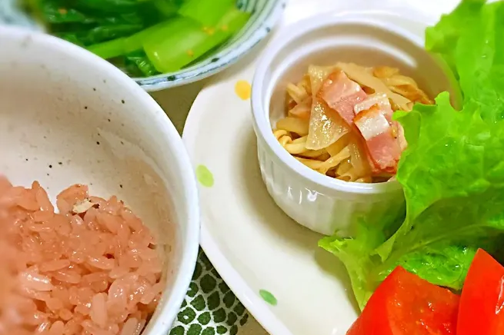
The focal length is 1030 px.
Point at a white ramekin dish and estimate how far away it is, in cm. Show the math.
Pixel: (290, 67)
Opposite edges: (298, 222), (358, 11)
Apparent span = √((358 − 298)² + (222 − 11)²) = 219 px
Real span ≈ 7.3 cm
Distance = focal length × real span / apparent span = 1030 × 7.3 / 219 = 34.3 cm
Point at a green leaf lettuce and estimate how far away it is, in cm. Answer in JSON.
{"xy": [477, 152], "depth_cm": 30.9}
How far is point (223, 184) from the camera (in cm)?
34.4
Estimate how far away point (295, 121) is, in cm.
34.1
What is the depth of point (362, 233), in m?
0.327
